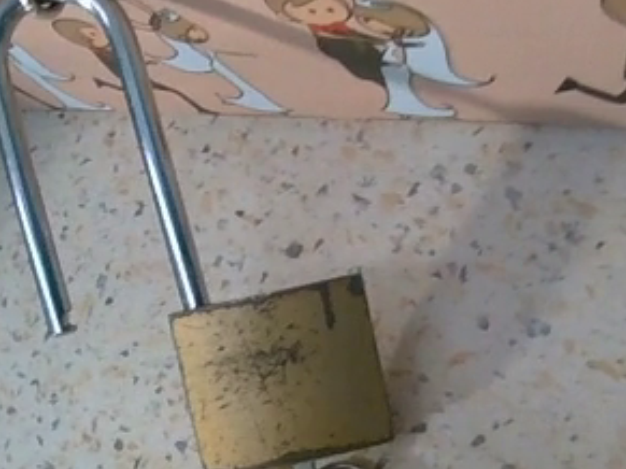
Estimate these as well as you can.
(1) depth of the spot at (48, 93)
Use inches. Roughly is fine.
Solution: 8
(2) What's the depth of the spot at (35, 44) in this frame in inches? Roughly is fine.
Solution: 7
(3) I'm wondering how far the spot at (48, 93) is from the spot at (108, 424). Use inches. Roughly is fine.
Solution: 3
